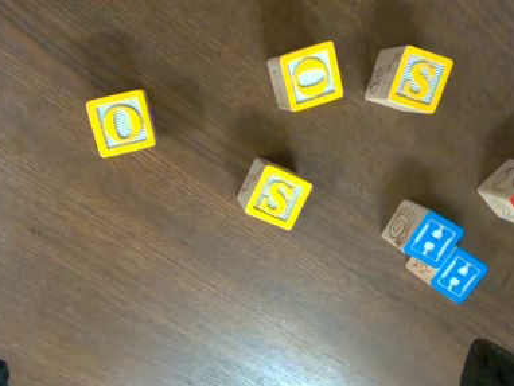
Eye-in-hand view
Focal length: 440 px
The straight-line distance between the gripper tips and the yellow cube at <120, 119> is 16.8 centimeters.
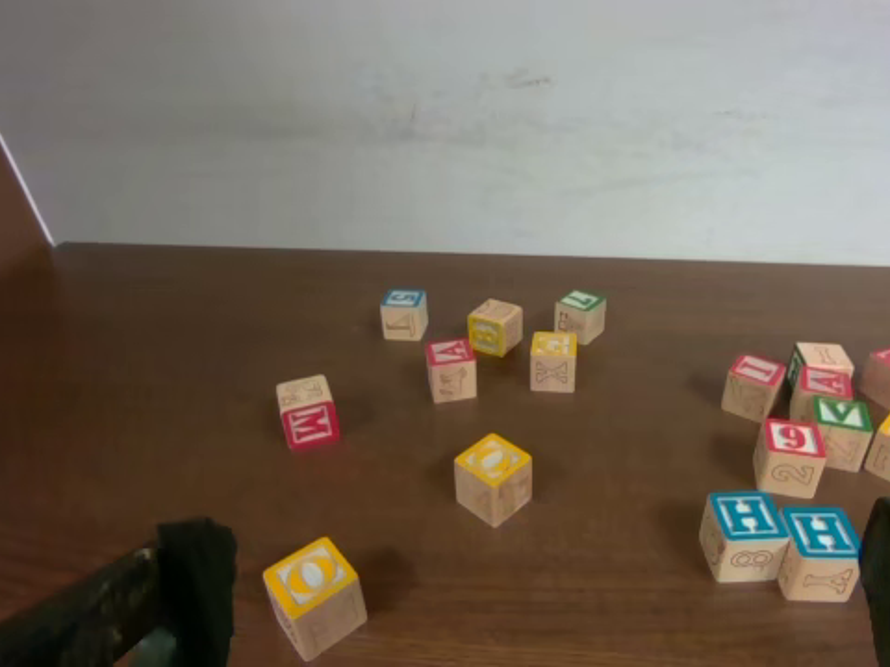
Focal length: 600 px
The straight-line distance between the gripper tips and the yellow-faced wooden cube at <497, 317> is 36.1 centimeters.
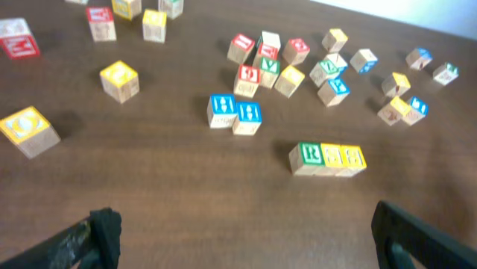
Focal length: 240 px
The straight-line distance between the gripper tips and the yellow cube at <292, 77> is 30.8 centimeters.
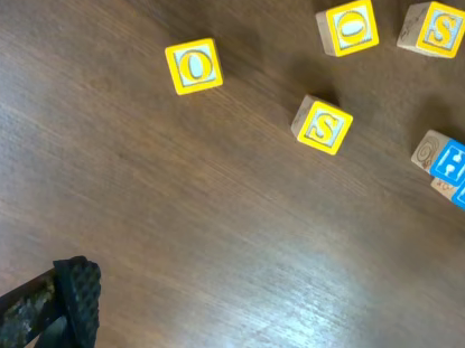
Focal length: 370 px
The straight-line distance between the gripper tips and the yellow-faced wooden cube at <323, 122> is 16.6 centimeters.
